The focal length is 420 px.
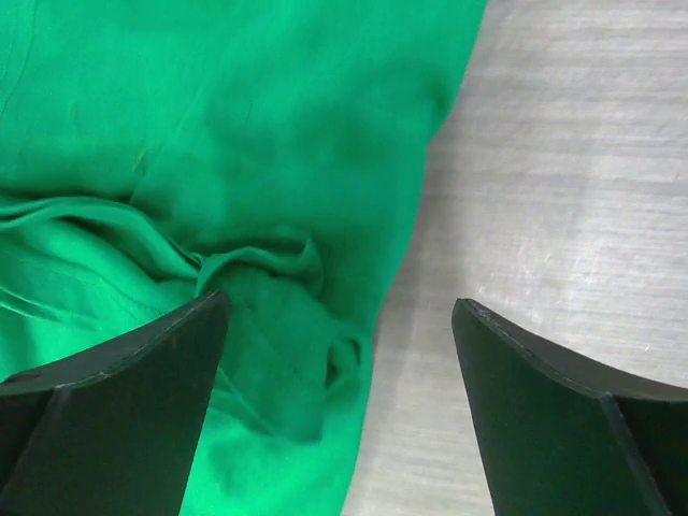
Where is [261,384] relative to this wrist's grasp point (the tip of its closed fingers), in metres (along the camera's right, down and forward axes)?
(-0.027, 0.028, 0.001)

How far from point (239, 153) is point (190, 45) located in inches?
1.62

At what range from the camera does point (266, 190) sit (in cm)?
15.6

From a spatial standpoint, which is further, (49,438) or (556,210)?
(556,210)

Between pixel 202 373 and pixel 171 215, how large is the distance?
6.7cm

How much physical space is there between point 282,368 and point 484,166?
10.9cm

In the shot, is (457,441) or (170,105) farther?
(457,441)

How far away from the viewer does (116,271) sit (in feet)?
0.523

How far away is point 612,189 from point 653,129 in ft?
0.081

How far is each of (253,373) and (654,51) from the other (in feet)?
0.603

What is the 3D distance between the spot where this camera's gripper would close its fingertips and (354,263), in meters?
0.019

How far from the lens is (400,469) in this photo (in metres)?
0.196

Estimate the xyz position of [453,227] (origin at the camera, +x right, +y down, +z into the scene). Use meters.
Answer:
(0.044, -0.012, 0.171)

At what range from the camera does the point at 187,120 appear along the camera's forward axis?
152 millimetres

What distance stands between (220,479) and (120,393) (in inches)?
4.03

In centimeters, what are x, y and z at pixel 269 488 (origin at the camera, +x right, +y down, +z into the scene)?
(-3.1, 9.3, 16.7)

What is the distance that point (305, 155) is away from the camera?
14.9cm

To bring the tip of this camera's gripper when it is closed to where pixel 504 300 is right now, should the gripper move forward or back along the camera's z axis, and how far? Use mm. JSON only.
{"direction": "forward", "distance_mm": 24}

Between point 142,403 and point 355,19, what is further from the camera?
point 355,19

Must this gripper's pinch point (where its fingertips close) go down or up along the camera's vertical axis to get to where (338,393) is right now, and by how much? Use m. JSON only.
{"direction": "down", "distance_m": 0.034}

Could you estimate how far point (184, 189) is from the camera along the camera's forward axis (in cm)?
15.9

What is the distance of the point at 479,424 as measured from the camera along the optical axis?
0.121 m

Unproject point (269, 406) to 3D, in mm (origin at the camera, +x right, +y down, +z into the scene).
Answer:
(-27, 54, 151)

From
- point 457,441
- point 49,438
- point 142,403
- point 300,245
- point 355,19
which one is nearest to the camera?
point 49,438

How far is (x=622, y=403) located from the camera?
60mm

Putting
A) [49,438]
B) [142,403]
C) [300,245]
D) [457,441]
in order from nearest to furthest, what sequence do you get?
1. [49,438]
2. [142,403]
3. [300,245]
4. [457,441]

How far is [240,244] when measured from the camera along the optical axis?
6.29 inches
